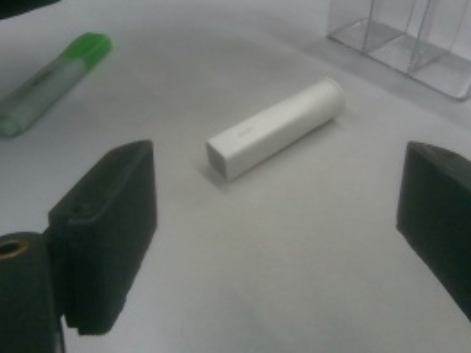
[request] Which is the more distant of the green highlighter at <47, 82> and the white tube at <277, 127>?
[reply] The green highlighter
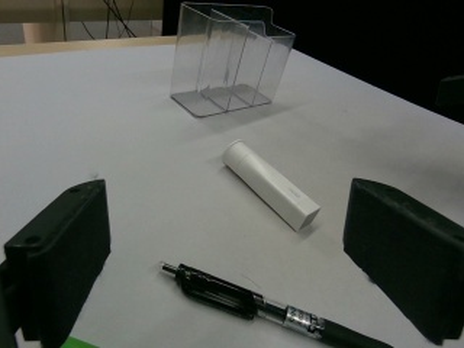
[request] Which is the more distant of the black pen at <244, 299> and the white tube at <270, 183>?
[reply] The white tube
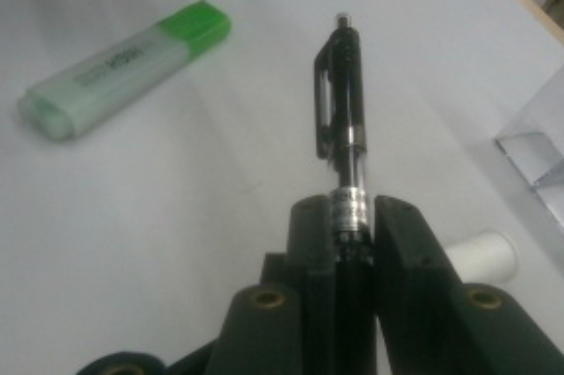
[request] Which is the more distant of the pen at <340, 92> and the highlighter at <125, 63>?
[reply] The highlighter
